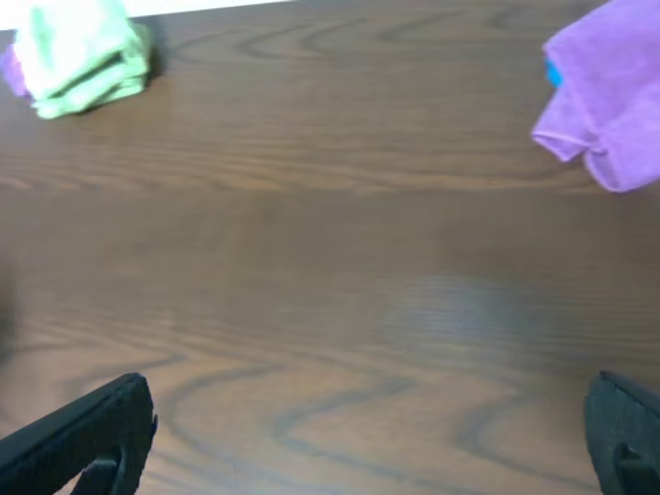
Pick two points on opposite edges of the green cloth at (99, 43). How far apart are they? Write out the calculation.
Real size ≈ 16.6 cm
Edges: (22, 69), (146, 29)
Apparent size = √((146 - 22)² + (69 - 29)²) = 130 px
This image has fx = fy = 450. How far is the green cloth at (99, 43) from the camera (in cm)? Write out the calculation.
Distance from the camera = focal length × real size / apparent size = 450 × 16.6 / 130 = 57.5 cm
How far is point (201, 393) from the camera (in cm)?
36.0
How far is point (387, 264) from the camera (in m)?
0.388
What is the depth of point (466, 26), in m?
0.534
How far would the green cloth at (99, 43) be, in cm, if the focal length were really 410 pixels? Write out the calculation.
Distance from the camera = focal length × real size / apparent size = 410 × 16.6 / 130 = 52.4 cm
